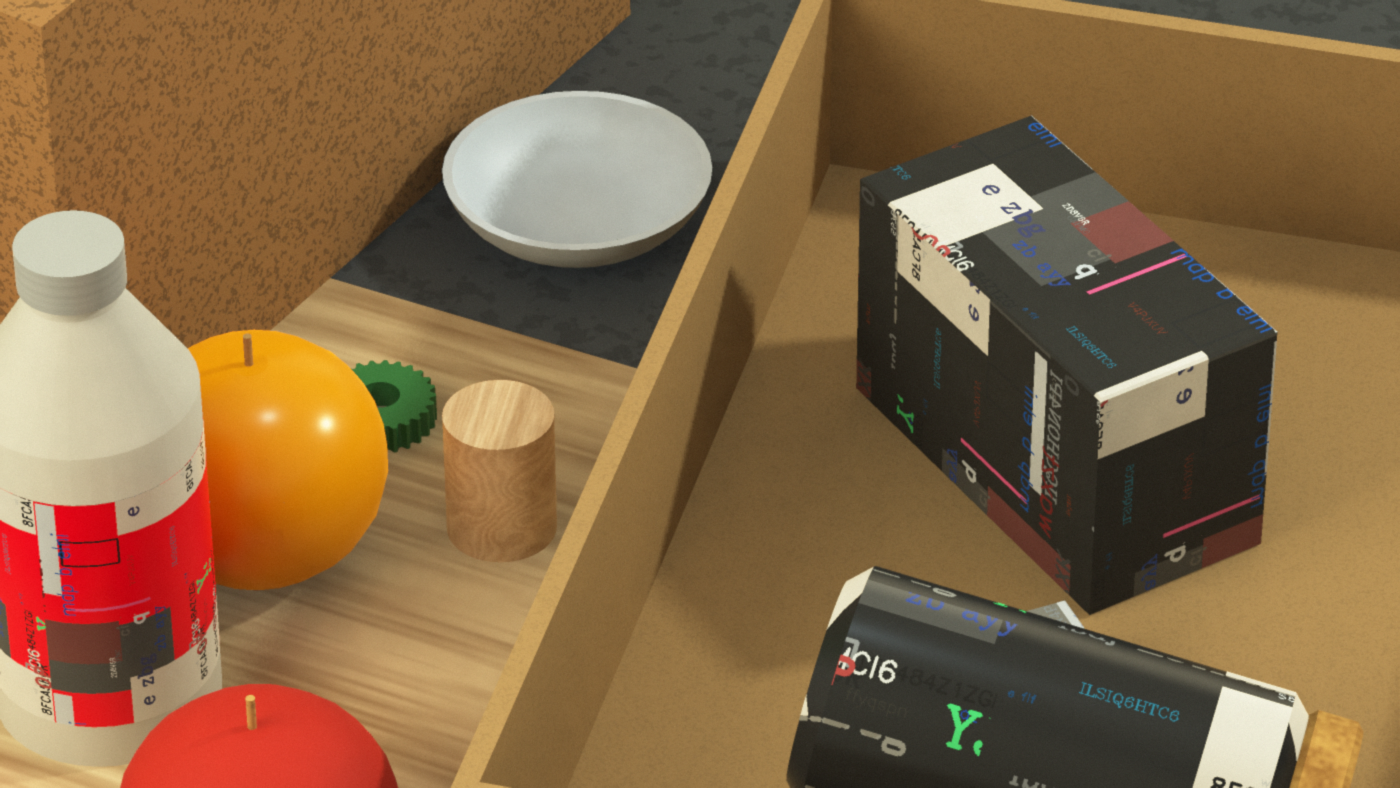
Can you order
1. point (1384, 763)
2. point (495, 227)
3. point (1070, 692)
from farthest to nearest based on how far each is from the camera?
point (495, 227), point (1384, 763), point (1070, 692)

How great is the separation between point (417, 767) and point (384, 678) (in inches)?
1.56

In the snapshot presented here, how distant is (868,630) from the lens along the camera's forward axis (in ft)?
4.823

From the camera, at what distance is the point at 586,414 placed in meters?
1.708

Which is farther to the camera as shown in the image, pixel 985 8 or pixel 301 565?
pixel 985 8

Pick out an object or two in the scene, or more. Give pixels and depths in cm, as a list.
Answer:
- bottle (98, 505): 152.4 cm
- cylinder (500, 470): 163.1 cm

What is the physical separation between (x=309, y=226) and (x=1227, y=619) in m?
0.320

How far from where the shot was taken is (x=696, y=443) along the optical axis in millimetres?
1669

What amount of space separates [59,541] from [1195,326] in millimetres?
331

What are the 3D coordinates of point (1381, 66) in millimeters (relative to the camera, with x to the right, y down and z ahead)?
(210, -101, 1725)

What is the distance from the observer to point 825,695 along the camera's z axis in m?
1.466

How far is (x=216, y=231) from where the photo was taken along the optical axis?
169.3cm

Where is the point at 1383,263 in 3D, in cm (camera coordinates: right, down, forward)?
(21.5, -4.1, 176.1)

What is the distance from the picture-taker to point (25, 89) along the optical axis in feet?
5.220

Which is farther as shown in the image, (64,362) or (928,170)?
(928,170)

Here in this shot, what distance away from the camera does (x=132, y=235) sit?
5.420ft

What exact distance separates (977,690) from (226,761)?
0.200 meters

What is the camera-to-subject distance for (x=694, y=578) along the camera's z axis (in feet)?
5.387
